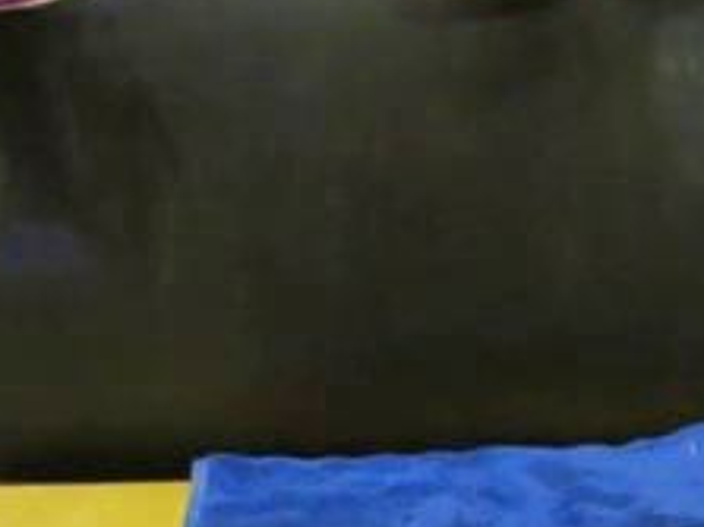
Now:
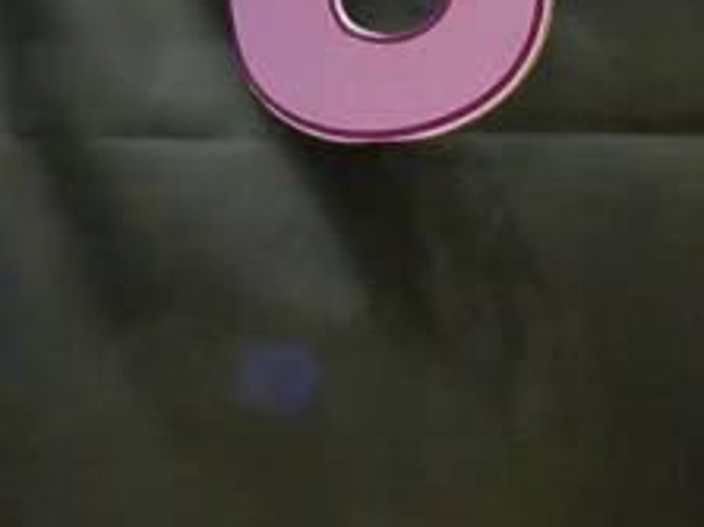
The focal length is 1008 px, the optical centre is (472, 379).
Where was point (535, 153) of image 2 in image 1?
[161, 11]
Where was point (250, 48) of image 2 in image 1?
out of view
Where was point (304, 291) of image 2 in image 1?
out of view
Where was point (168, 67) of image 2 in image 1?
out of view
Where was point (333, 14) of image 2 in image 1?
out of view
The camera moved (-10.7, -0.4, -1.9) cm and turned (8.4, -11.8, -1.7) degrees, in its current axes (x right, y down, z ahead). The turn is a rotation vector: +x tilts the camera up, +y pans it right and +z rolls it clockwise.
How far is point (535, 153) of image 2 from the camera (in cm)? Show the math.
Same point in image 1: (161, 11)
Lens distortion: too large to triangulate
Estimated depth ≈ 65.4 cm
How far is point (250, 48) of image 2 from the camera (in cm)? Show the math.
Same point in image 1: out of view, so can't triangulate
Estimated depth ≈ 67.0 cm
